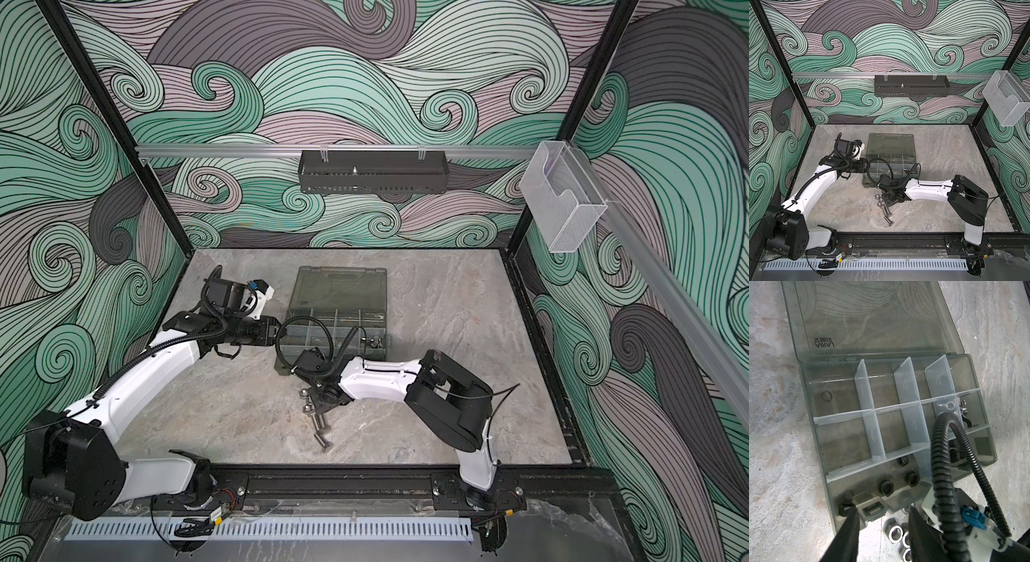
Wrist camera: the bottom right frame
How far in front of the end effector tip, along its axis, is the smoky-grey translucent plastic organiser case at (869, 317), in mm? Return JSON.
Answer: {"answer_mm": 271}
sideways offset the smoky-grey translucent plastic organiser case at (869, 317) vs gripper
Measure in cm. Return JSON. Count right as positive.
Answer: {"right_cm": -2.3}
